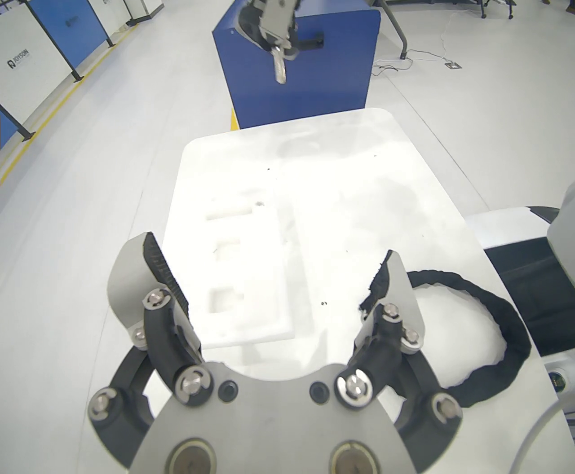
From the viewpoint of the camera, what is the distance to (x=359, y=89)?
1.958 ft

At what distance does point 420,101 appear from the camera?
5.292 ft

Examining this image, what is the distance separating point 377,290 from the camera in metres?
0.11

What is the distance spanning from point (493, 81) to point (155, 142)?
9.621ft

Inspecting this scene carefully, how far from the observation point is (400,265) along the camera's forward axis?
108 millimetres

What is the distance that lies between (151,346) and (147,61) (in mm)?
4078

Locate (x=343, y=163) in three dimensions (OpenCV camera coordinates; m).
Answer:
(0.163, -0.184, 0.506)

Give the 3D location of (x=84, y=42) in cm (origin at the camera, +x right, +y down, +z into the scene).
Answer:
(-304.3, -316.6, 301.2)

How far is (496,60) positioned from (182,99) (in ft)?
10.18

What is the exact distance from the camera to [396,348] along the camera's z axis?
0.233 ft

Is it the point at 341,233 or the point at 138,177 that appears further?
the point at 138,177

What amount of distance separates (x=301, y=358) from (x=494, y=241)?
0.69m

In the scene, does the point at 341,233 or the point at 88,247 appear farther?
the point at 88,247

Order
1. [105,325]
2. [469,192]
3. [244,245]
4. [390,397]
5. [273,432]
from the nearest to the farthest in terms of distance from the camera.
[273,432] < [390,397] < [244,245] < [105,325] < [469,192]

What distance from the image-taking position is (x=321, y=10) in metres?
0.48

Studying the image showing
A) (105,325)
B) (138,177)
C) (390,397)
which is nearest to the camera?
(390,397)

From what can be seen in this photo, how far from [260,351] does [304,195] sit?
315 mm

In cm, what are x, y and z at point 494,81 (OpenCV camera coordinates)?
(189.2, -137.2, 164.3)

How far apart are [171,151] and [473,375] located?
1940mm

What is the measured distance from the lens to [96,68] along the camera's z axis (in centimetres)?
308.5

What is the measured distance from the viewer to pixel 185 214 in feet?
1.47

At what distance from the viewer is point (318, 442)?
0.05 m

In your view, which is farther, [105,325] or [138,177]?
[138,177]
